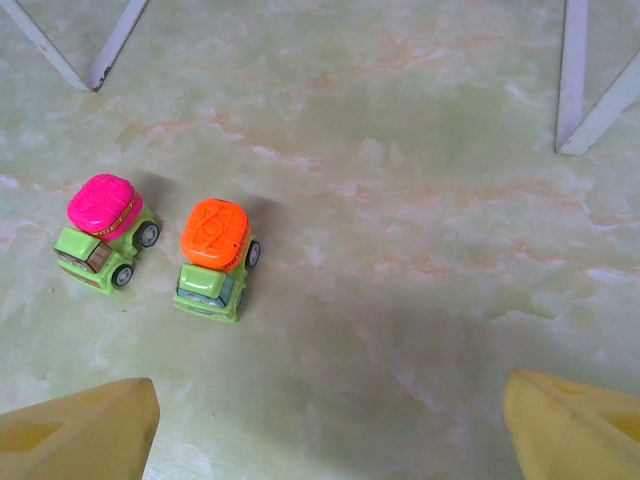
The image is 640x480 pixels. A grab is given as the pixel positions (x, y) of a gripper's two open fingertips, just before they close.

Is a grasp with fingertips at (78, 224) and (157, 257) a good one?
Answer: Yes

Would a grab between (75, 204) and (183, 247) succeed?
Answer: Yes

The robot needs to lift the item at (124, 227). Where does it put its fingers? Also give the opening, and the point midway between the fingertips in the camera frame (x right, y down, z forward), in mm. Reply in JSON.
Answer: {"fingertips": [[87, 311], [154, 181]], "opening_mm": 72, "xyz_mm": [-101, 1, 194]}

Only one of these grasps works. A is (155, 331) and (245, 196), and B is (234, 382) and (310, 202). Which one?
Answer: A

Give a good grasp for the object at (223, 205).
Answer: [[180, 255], [271, 283]]

